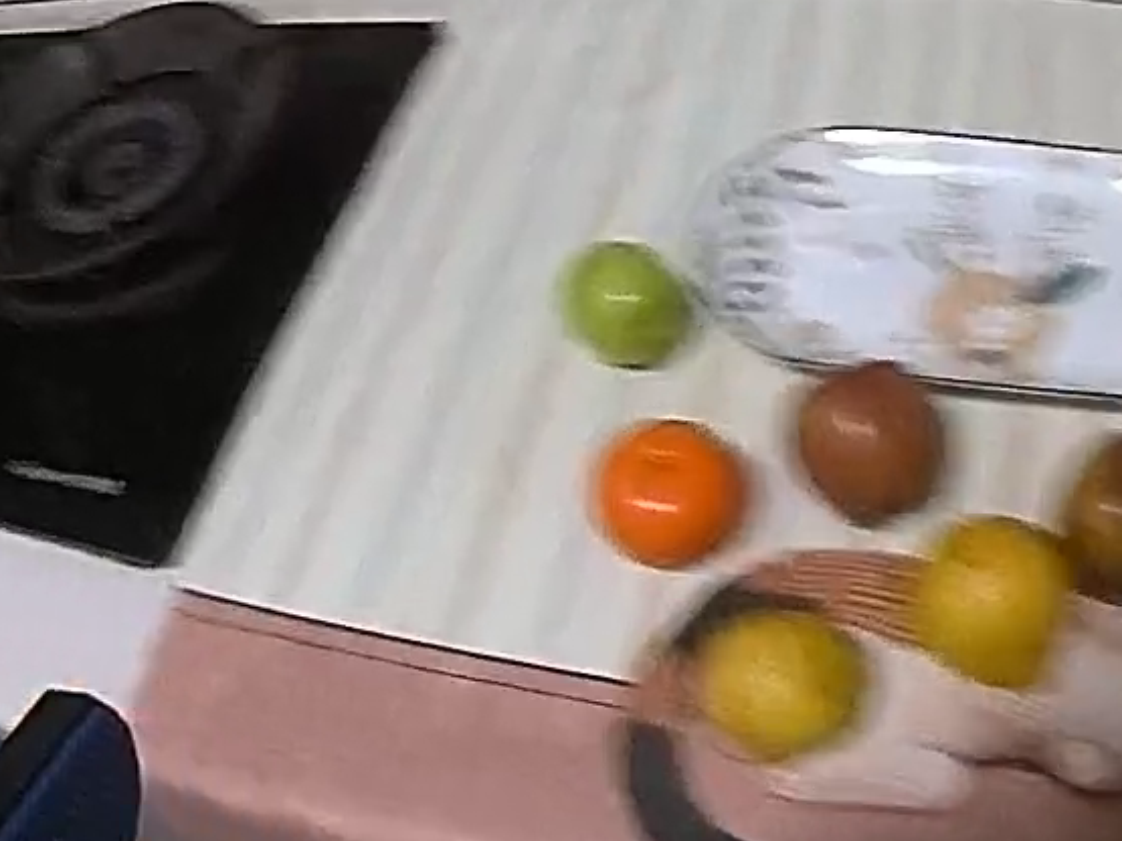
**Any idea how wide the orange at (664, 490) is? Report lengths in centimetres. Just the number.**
6.1

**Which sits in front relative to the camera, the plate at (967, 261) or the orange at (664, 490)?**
orange

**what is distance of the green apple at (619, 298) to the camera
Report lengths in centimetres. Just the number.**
55.6

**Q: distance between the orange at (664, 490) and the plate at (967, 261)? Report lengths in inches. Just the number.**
8.1

